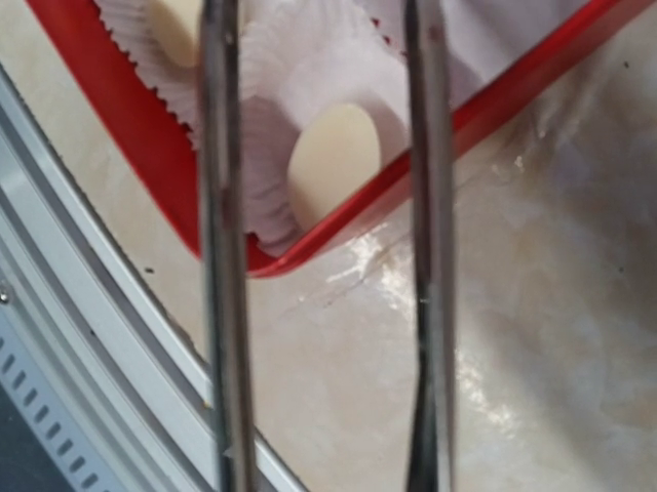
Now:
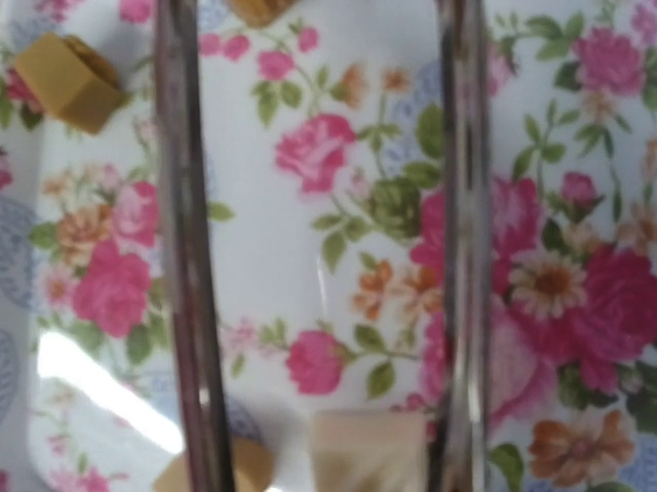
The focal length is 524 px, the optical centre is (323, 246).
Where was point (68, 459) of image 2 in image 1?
out of view
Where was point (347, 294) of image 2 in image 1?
out of view
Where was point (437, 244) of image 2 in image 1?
out of view
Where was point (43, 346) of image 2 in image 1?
out of view
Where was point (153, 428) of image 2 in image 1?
out of view
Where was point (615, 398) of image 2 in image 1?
out of view
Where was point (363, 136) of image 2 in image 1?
out of view
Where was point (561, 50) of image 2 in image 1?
out of view
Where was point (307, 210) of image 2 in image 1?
out of view
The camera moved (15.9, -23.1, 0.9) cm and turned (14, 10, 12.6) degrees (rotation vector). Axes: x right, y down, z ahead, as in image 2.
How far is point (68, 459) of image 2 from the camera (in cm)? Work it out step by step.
Same point in image 1: out of view, so can't triangulate
Depth ≈ 13.5 cm
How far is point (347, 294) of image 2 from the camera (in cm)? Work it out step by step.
Same point in image 1: out of view, so can't triangulate
Depth ≈ 12.0 cm
